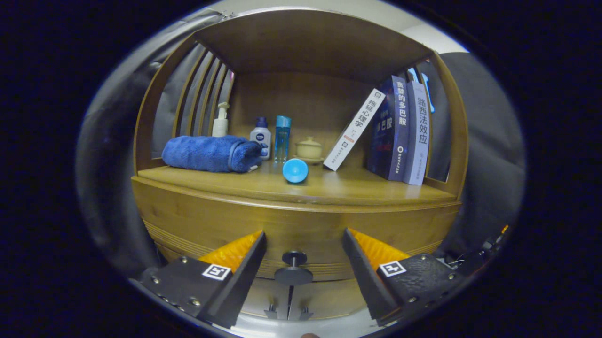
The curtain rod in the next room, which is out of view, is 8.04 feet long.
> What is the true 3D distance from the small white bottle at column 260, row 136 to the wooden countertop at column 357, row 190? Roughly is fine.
~33 cm
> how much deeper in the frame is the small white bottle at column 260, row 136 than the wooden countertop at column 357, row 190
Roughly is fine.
~22 cm
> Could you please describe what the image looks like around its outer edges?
Very dark, with fisheye distortion
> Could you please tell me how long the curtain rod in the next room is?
The curtain rod in the next room is 8.04 feet long.
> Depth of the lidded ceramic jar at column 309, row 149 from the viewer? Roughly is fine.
~39 cm
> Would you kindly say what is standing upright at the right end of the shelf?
Thick books
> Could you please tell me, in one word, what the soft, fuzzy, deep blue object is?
Towel
